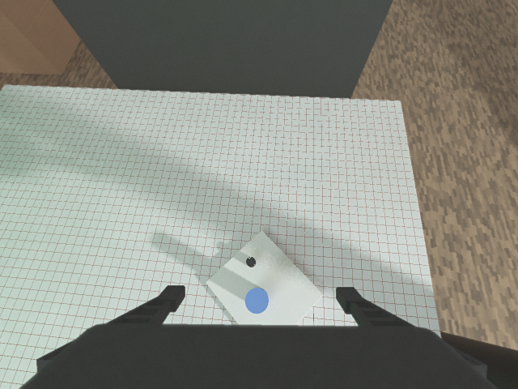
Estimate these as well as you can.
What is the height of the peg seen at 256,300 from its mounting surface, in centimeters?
6.1

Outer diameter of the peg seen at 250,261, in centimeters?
1.0

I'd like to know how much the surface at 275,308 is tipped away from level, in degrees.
0

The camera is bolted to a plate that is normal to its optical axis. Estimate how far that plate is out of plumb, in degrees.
68

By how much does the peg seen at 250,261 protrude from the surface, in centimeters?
1.3

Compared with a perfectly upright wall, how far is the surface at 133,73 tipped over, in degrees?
0

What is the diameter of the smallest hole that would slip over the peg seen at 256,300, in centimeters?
2.0

